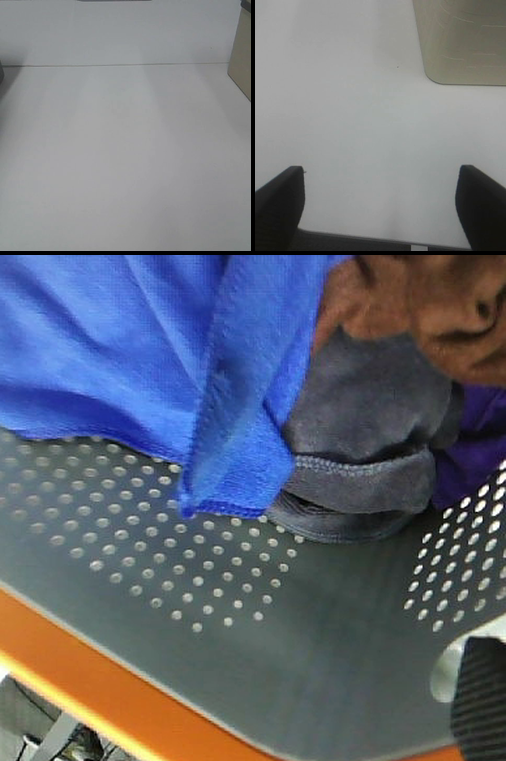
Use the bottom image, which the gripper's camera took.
Q1. What move in the gripper's own frame would carry the fingertips to the towel at (48, 339), in centimeters? Count right and up and forward as positive.
A1. [-6.4, +4.5, +19.5]

Q2. Question for the scene: gripper goes 6 cm ahead in its facing direction — is the basket at (114, 611) still beyond it?
A2. Yes

Q3. Is the basket at (114, 611) on the gripper's line, within 3 cm?
A3. No

